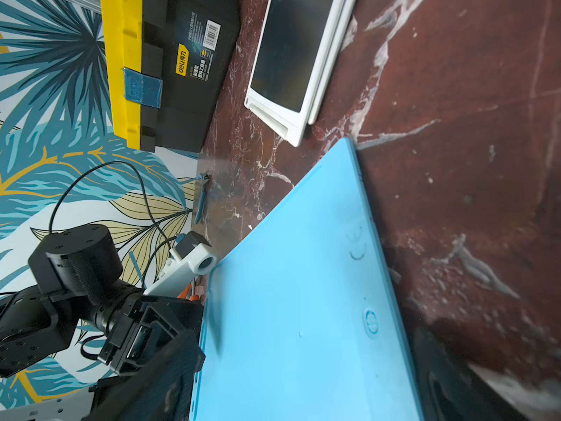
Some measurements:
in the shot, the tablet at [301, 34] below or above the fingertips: above
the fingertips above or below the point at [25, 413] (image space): above
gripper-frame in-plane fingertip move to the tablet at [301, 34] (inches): left: 0.1, up: 4.7
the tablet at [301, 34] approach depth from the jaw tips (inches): 6.5
